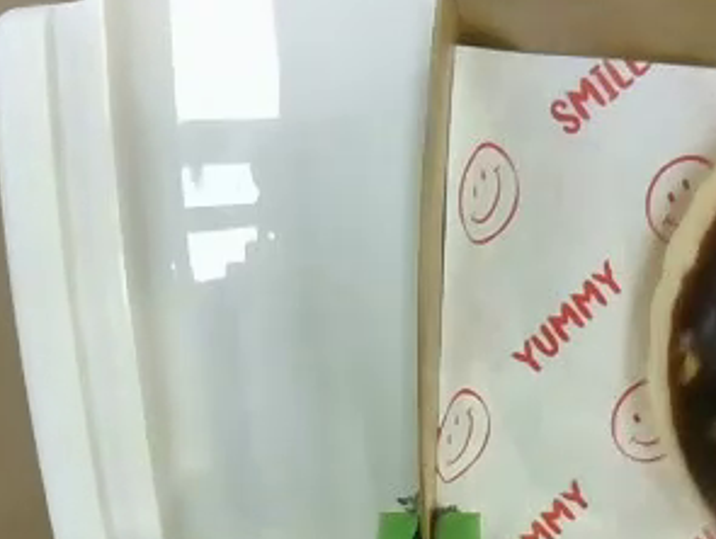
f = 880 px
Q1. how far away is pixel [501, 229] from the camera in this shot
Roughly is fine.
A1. 158 mm from the camera.

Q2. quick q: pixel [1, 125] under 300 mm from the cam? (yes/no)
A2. Yes

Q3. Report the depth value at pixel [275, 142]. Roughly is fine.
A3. The depth is 153 mm.

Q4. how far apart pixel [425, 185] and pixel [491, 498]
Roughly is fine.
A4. Approximately 61 mm.

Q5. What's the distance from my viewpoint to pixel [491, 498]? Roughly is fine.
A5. Close to 163 mm.

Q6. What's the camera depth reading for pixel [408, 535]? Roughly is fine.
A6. Close to 144 mm.

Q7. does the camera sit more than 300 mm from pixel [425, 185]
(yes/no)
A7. No

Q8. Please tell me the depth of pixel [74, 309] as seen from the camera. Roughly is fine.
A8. 142 mm or so.

